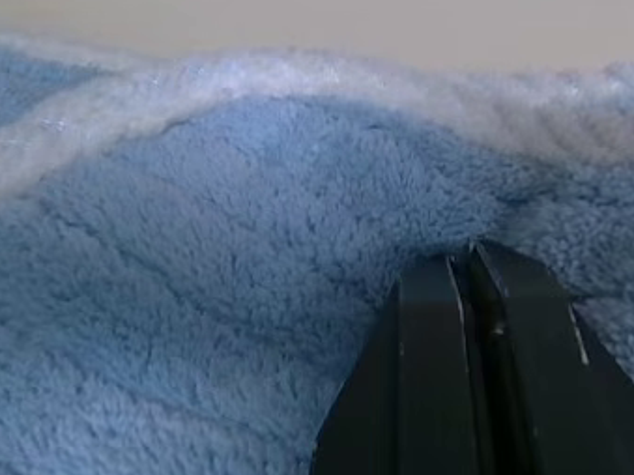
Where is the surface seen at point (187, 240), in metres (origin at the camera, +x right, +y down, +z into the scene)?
(-0.016, 0.000, 0.093)

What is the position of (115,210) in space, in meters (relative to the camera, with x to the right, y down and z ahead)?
(-0.025, -0.003, 0.094)

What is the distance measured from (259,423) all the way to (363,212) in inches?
1.18

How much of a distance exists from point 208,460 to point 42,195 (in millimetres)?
39

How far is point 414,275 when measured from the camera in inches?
3.32

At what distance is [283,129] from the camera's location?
3.92 inches

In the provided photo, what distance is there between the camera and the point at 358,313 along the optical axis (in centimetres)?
8.9

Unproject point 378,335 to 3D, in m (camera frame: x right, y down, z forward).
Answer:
(0.006, 0.010, 0.075)

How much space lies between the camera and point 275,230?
0.09 meters

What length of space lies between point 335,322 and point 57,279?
32 millimetres

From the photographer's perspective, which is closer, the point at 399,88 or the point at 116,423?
the point at 116,423

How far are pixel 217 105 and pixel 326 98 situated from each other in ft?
0.05

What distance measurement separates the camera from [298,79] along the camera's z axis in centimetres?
10.2

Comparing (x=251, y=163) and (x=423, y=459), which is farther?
(x=251, y=163)

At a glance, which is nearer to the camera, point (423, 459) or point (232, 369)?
point (423, 459)

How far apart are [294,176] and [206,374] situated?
0.093ft

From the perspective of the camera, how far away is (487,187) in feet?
0.31

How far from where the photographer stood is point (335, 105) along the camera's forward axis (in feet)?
0.33

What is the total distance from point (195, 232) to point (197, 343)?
0.049 feet

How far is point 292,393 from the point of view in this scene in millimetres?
83

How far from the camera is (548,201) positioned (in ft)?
0.30
